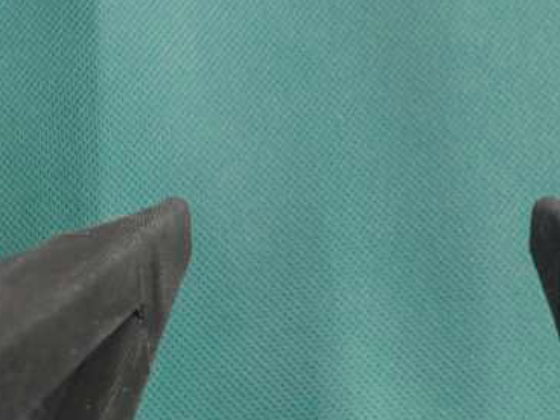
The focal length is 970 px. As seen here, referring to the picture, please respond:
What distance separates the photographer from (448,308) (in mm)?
213

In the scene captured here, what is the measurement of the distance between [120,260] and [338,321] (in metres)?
0.091

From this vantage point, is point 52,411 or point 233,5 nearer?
point 52,411

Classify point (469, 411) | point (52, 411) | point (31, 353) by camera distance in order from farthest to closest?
1. point (469, 411)
2. point (52, 411)
3. point (31, 353)

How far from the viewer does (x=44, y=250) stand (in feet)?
0.435

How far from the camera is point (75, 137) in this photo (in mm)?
227

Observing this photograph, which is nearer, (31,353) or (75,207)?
(31,353)

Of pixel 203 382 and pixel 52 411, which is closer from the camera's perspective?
pixel 52 411

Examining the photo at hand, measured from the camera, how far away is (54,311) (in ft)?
0.364

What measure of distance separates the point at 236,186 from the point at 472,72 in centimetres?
6.0

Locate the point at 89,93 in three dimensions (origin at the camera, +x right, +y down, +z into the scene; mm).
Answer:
(-45, -27, 229)

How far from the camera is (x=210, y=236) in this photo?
0.221 m

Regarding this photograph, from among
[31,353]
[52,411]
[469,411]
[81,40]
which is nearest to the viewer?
[31,353]

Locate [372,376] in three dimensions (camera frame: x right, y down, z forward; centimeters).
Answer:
(2.0, 3.7, 21.3)

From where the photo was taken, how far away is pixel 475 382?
0.211m

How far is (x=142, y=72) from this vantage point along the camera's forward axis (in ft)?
0.747

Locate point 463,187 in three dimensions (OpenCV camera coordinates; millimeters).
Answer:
(41, -5, 216)

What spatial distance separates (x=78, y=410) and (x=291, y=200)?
9.5 cm

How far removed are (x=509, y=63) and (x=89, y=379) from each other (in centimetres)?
12.6

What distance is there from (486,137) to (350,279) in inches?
1.74

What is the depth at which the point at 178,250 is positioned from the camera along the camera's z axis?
165mm

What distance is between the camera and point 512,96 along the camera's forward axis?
217mm

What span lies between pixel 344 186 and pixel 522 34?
0.054 metres
